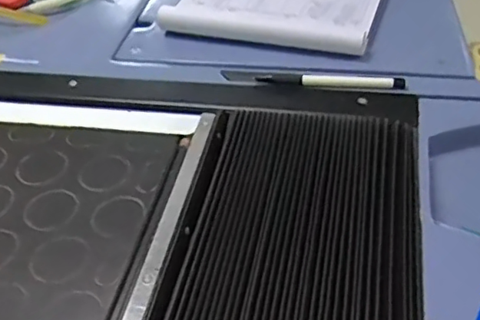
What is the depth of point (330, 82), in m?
0.51
